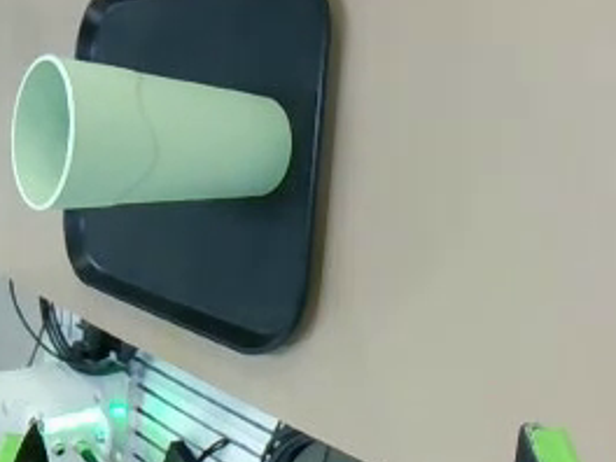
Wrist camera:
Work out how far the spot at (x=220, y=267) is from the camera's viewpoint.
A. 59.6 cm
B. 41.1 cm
A. 59.6 cm
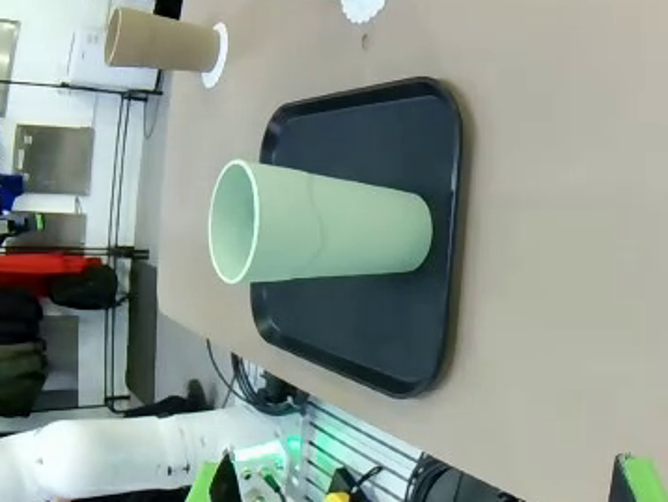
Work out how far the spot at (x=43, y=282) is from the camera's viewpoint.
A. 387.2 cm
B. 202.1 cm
A. 387.2 cm
